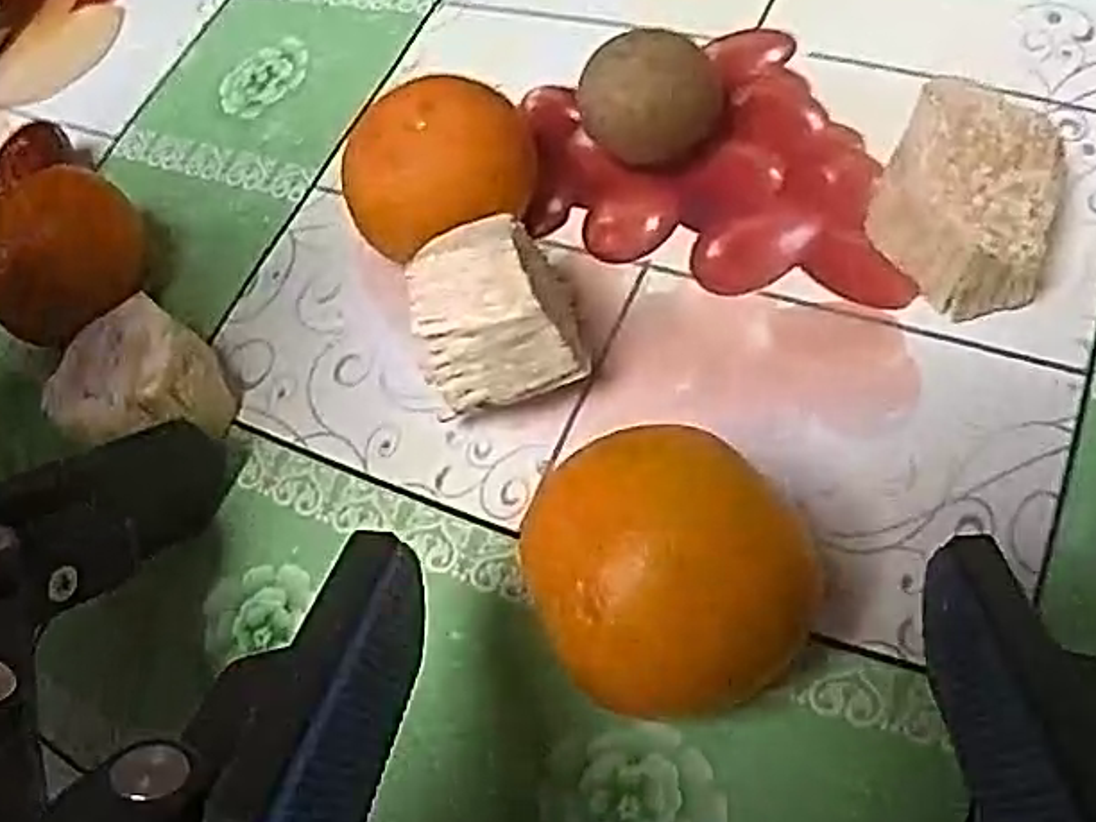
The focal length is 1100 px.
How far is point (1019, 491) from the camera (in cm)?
13.7
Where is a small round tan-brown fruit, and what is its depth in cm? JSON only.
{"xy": [654, 101], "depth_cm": 16.6}
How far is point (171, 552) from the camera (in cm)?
15.2
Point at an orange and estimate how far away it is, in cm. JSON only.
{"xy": [663, 561], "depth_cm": 10.9}
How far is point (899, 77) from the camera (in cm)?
18.3
